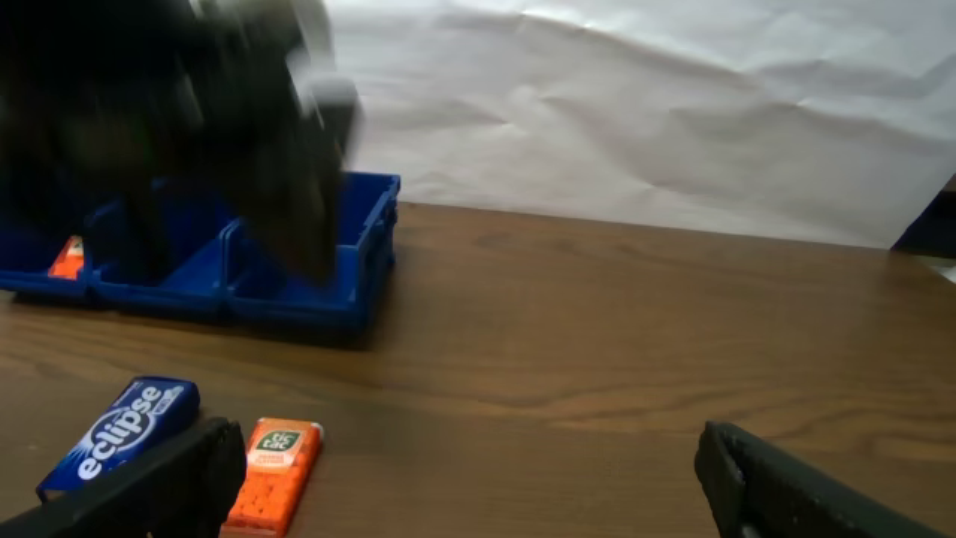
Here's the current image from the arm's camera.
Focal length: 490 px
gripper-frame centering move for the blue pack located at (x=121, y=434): 190 mm to the left, 123 mm down
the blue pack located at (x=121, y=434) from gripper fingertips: 252 mm
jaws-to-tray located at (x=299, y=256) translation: 60 mm to the left, 2 mm up, 71 mm forward
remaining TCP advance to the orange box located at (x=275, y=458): 108 mm
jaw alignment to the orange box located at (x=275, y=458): 110 mm to the left, 137 mm down
